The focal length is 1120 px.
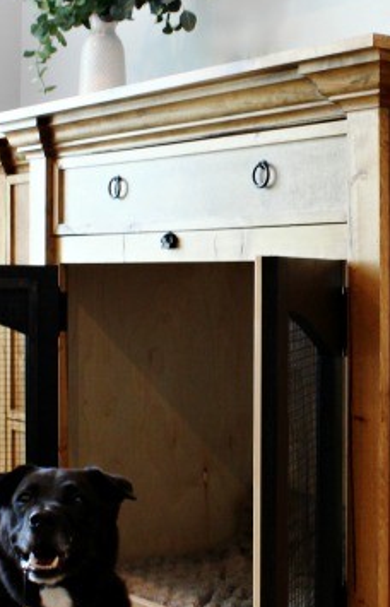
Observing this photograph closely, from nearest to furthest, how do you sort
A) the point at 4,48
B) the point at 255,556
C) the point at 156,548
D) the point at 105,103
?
the point at 255,556 → the point at 105,103 → the point at 156,548 → the point at 4,48

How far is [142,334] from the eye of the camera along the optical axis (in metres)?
2.50

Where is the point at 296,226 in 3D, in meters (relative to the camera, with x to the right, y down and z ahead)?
(0.16, -0.12, 1.75)

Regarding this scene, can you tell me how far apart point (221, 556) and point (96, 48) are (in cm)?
119

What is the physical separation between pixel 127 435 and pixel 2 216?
2.27 feet

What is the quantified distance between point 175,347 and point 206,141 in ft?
2.35

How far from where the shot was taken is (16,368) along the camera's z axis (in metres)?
2.60

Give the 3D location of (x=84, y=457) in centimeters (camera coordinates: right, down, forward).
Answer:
(-23, 33, 240)

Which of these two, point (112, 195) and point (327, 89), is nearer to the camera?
point (327, 89)

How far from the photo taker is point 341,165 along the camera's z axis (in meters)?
1.67

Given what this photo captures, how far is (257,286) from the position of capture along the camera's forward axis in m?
1.40

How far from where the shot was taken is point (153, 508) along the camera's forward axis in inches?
99.4

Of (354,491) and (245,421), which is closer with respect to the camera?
(354,491)

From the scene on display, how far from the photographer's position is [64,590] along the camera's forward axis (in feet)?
5.50

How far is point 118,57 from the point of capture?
2626mm

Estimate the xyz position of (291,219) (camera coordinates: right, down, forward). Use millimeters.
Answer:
(152, -132, 1752)

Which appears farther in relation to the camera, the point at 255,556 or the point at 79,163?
the point at 79,163

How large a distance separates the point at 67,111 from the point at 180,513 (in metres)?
0.94

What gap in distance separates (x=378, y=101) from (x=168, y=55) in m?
1.42

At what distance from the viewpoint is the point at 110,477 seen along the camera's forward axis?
176 cm

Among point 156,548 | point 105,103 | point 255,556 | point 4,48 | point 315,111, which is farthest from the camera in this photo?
point 4,48

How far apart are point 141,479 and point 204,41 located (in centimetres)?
109

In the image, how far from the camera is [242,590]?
87.4 inches
